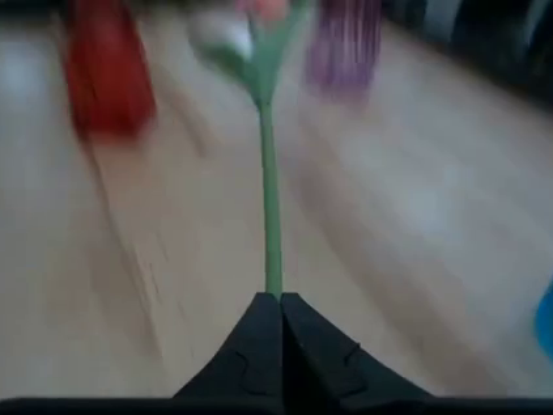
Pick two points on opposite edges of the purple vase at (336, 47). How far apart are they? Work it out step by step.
True span: about 6.0 cm
Edges: (310, 47), (378, 47)
Apparent span = 378 - 310 = 68 px
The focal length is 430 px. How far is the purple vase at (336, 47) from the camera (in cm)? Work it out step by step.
Depth = focal length * true span / apparent span = 430 * 6.0 / 68 = 37.9 cm
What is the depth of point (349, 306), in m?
0.219
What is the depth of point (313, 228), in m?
0.259
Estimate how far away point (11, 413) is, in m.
0.035
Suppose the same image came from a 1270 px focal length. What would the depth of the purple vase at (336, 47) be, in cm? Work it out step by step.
Depth = focal length * true span / apparent span = 1270 * 6.0 / 68 = 112.1 cm
